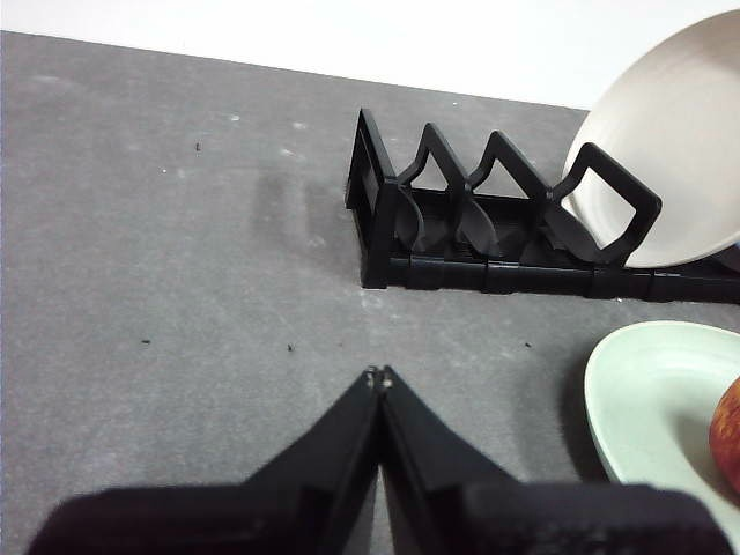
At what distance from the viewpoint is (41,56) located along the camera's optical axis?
22.23 inches

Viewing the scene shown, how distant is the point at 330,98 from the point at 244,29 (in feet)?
0.480

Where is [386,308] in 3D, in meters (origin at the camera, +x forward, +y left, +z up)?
(0.330, -0.005, -0.019)

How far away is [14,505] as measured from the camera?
7.71 inches

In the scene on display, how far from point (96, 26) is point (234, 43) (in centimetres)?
15.8

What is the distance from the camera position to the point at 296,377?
271mm

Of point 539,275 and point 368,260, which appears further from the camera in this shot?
point 539,275

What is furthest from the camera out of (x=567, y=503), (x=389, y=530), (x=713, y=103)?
(x=713, y=103)

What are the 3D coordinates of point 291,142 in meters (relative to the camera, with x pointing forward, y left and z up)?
(0.502, 0.083, 0.130)

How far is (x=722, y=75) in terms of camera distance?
0.392 meters

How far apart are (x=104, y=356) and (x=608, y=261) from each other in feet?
1.061

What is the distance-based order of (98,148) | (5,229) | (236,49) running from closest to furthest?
(5,229) < (98,148) < (236,49)

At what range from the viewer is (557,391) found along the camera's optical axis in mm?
299

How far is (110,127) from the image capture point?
0.456 m

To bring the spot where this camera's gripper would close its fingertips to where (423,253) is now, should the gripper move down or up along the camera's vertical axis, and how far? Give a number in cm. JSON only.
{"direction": "up", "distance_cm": 4.3}

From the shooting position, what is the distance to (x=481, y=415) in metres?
0.274

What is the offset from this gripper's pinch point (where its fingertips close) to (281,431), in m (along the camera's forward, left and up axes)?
(0.110, 0.045, -0.044)

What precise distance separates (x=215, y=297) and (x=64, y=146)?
0.220 metres

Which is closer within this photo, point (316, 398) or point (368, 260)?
point (316, 398)

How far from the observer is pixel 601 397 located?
0.920 feet

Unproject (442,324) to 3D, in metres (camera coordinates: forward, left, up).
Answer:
(0.328, -0.040, -0.029)

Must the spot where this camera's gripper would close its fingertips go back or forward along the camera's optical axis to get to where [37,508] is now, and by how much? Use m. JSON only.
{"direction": "forward", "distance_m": 0.064}

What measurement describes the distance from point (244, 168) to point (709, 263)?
387mm

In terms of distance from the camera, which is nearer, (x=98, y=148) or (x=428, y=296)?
(x=428, y=296)

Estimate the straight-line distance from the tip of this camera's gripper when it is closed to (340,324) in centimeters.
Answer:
17.9

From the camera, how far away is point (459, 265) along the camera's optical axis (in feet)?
1.150

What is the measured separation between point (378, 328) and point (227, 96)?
37.6 cm
